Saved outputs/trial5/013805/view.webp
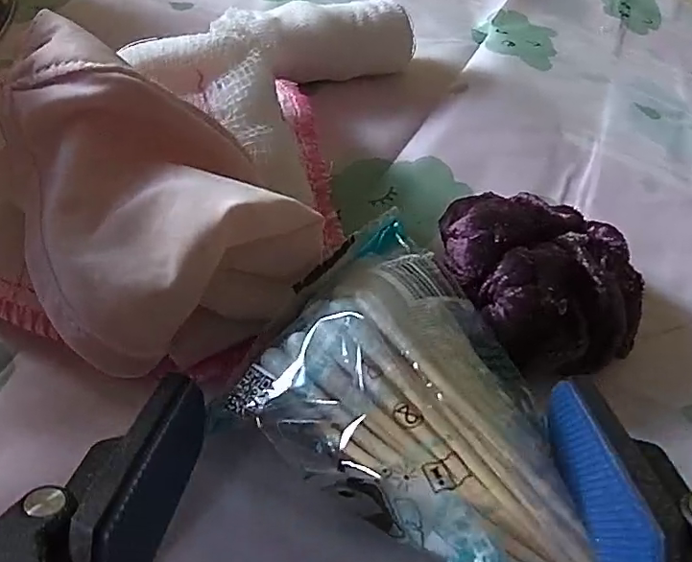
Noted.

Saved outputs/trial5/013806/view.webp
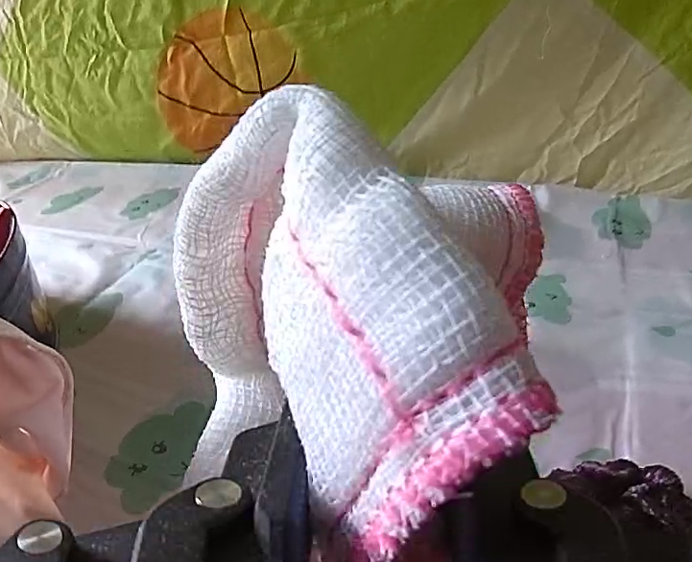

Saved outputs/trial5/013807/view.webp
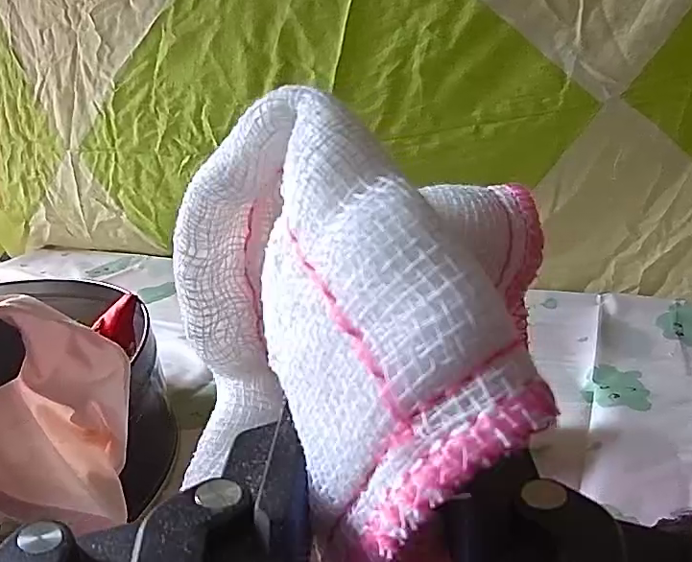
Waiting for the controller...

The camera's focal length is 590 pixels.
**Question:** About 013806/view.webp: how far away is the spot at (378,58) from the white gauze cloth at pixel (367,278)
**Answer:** Roughly 37.8cm in a straight line.

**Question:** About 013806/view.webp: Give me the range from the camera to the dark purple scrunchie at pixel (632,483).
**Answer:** About 16.4cm from the camera.

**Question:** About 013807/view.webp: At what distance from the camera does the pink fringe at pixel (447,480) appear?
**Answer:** Maybe 6.8cm.

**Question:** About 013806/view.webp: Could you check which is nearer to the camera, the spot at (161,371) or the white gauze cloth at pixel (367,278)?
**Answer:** The white gauze cloth at pixel (367,278) is closest.

